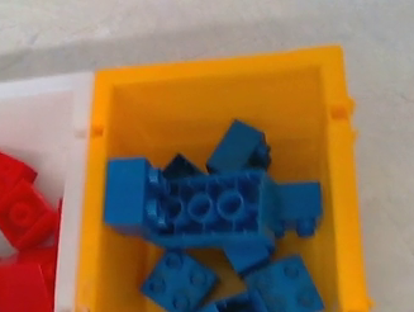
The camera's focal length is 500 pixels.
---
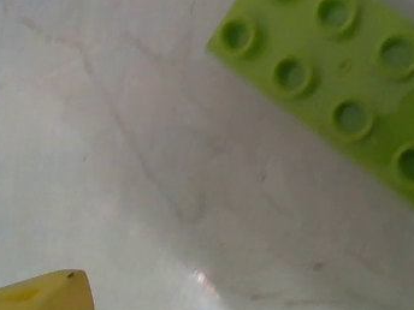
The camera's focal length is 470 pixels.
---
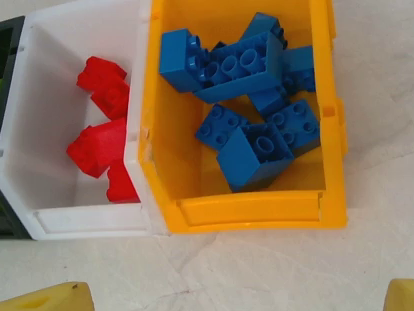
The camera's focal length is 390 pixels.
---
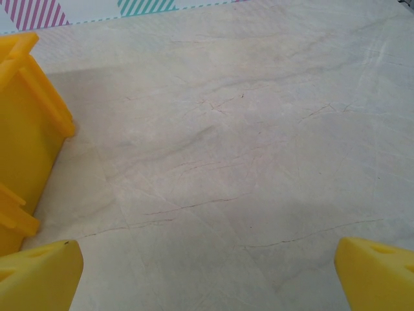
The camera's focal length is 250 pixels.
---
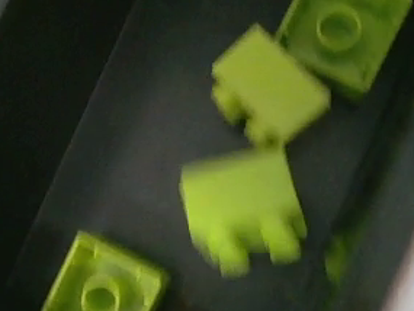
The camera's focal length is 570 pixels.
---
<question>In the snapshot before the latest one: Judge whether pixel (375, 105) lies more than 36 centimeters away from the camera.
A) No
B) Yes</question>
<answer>A</answer>
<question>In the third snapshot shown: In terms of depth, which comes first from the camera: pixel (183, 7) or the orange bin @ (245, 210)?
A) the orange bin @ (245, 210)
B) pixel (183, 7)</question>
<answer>A</answer>
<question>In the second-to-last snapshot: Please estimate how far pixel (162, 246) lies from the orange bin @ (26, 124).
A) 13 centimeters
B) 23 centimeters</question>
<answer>A</answer>
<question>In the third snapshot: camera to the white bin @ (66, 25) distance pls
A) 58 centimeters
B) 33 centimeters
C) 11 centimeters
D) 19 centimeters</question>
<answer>B</answer>
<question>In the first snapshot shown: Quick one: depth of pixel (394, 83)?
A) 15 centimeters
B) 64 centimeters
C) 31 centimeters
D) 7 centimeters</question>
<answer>C</answer>
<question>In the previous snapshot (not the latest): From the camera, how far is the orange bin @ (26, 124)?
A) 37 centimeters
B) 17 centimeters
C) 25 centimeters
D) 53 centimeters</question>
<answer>B</answer>
